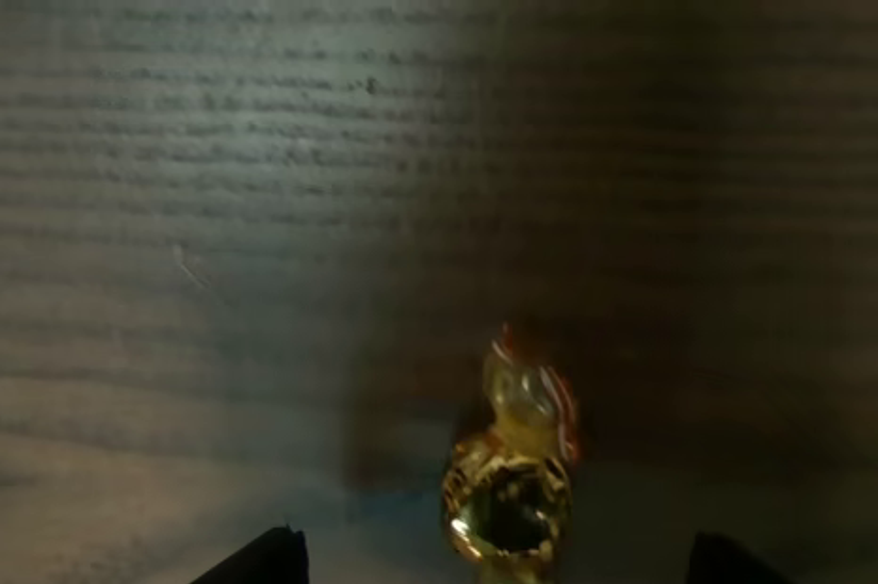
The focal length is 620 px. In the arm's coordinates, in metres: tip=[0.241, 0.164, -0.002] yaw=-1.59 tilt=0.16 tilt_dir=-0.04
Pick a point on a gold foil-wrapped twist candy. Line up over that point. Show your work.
Gold foil-wrapped twist candy: at (513, 479)
Going straight down, the gripper lands at: (507, 534)
Offset right in the picture ≈ 0.001 m
Offset up in the picture ≈ 0.011 m
Picture right, in the arm's axes = (cos(yaw), sin(yaw)) = (cos(-1.59), sin(-1.59)) = (-0.019, -1.000)
Picture up, in the arm's axes = (-sin(yaw), cos(yaw)) = (1.000, -0.019)
Move = offset right * picture right + offset up * picture up = 0.001 * (-0.019, -1.000) + 0.011 * (1.000, -0.019) = (0.011, -0.001) m
Target = tip + move = (0.241, 0.164) + (0.011, -0.001) = (0.252, 0.163) m
Distance to move = sqrt(0.011^2 + (-0.001)^2) = 0.011 m
Lined up already (within 0.02 m)? 0.011 < 0.02, so yes
